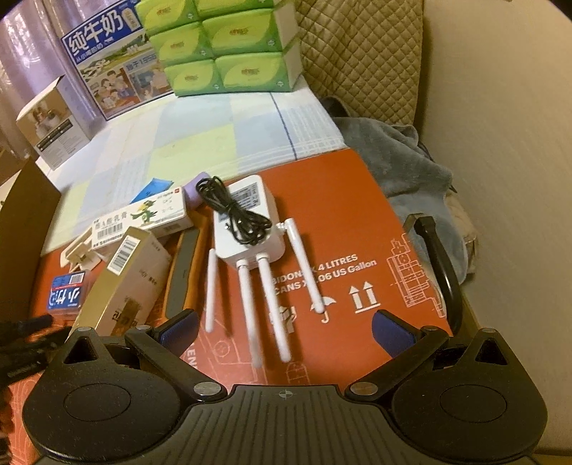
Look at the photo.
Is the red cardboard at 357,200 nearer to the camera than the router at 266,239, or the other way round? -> router
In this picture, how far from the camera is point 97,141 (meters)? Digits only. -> 0.476
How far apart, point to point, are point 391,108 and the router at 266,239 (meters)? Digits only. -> 0.714
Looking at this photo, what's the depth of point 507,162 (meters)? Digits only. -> 0.496
